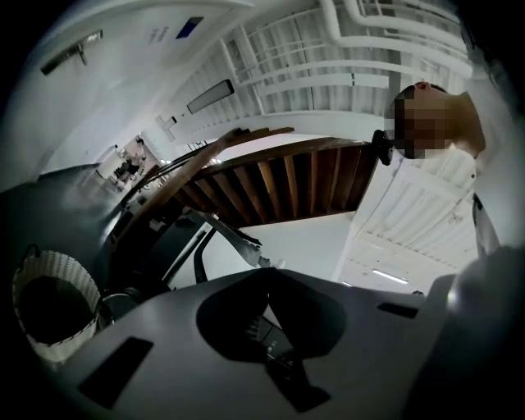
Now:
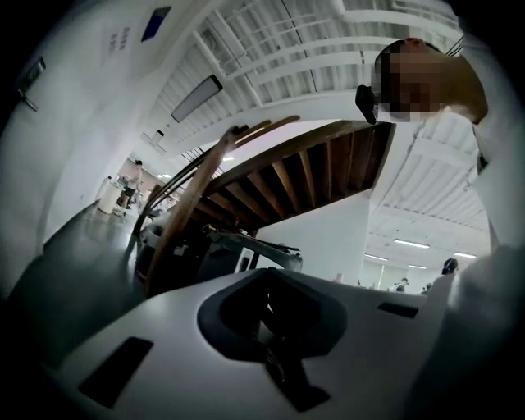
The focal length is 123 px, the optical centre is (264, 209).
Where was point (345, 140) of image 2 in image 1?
[331, 155]
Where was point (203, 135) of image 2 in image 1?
[211, 131]
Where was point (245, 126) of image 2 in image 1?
[247, 130]
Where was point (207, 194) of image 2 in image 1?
[195, 179]
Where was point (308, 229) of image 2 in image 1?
[284, 238]
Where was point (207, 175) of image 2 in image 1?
[200, 163]
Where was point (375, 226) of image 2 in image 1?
[356, 254]
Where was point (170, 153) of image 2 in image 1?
[177, 141]
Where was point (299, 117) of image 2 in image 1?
[293, 129]
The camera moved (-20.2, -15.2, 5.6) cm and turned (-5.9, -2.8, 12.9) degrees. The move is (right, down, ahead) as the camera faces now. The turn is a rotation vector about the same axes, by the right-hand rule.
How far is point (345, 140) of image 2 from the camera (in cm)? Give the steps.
Same point in image 1: (331, 155)
Lens distortion: too large to triangulate
Estimated depth ≈ 100.7 cm
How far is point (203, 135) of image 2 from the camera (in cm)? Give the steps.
Same point in image 1: (211, 131)
Lens distortion: too large to triangulate
Estimated depth ≈ 211.4 cm
